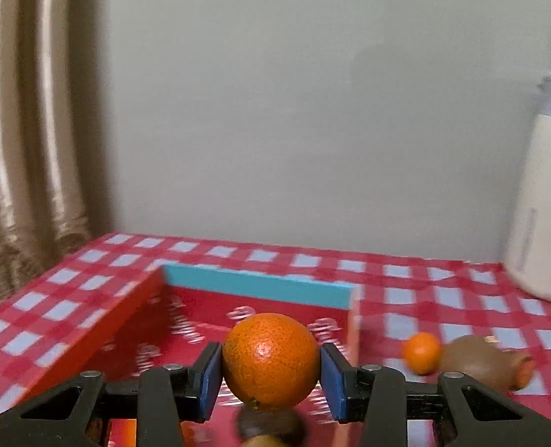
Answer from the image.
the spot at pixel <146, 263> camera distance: 45 cm
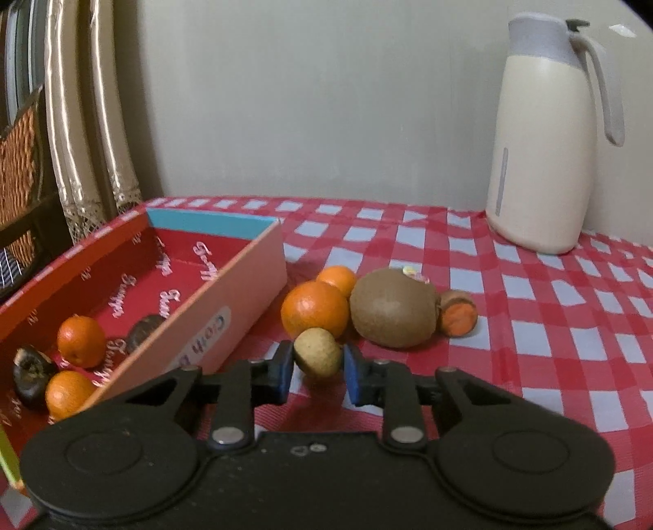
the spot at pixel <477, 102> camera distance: 32 cm
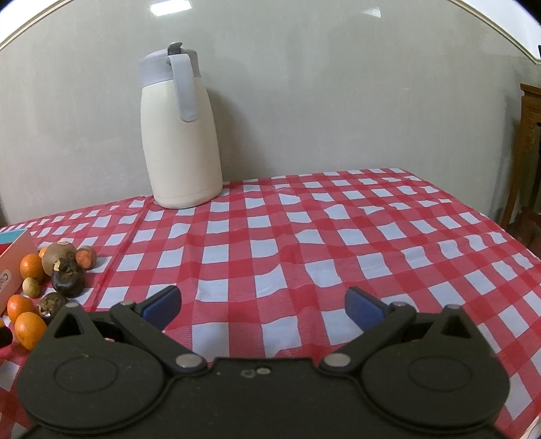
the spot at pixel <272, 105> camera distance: 46 cm
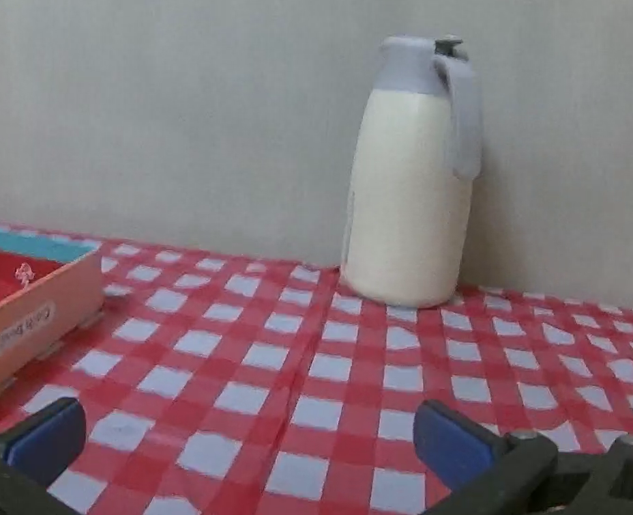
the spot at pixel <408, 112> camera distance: 46 cm
